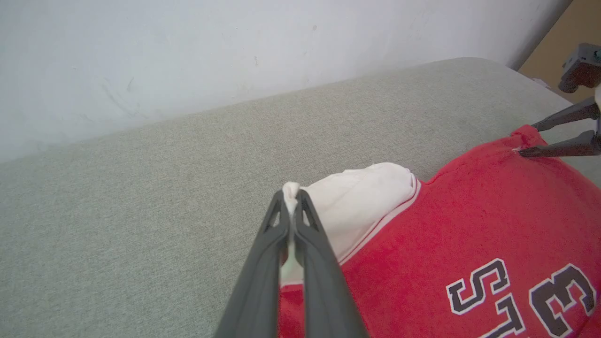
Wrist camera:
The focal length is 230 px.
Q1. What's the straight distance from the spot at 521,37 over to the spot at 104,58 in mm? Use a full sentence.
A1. The spot at 104,58 lies at a distance from the spot at 521,37 of about 1163 millimeters.

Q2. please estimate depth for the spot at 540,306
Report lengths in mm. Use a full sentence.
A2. From the lens, the spot at 540,306 is about 183 millimeters away.

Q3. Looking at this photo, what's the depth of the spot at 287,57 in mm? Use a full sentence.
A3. The range from the camera to the spot at 287,57 is 465 millimeters.

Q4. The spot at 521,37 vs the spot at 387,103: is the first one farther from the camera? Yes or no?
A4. Yes.

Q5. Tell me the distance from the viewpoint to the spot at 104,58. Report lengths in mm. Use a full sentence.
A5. The picture puts the spot at 104,58 at a depth of 338 millimeters.

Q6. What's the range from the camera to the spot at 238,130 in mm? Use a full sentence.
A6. From the lens, the spot at 238,130 is about 315 millimeters away.

